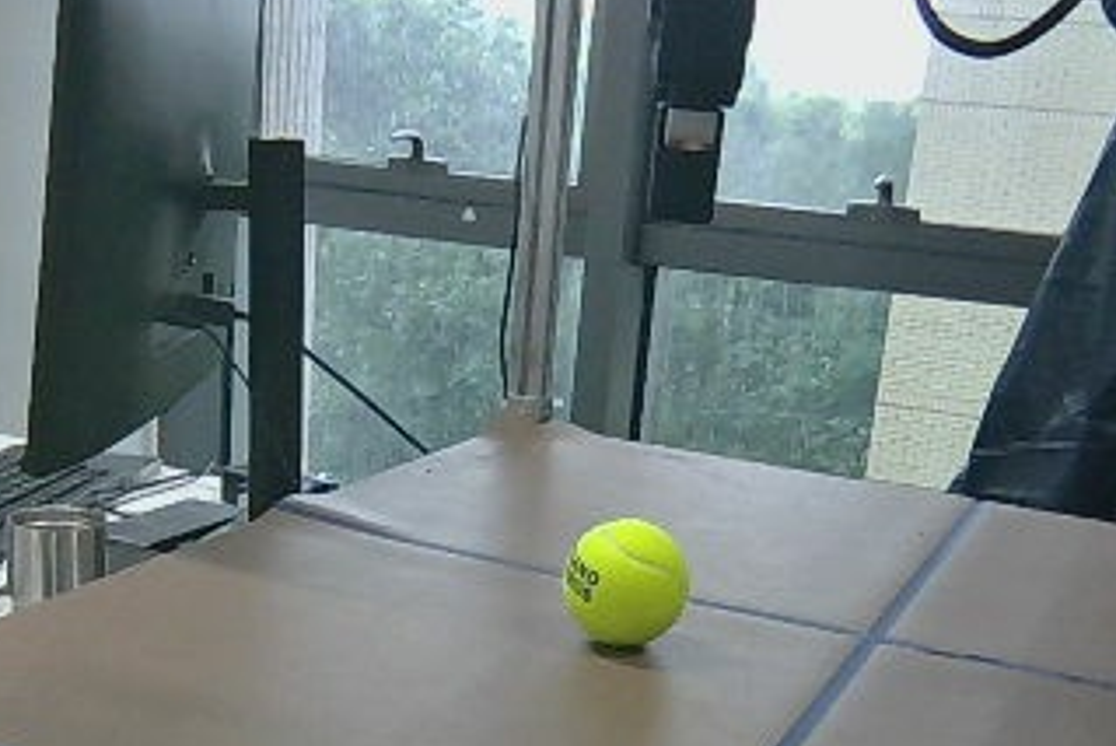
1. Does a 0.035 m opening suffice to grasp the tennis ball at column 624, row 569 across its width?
no
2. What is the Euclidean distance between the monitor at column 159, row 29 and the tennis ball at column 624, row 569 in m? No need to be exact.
around 0.51 m
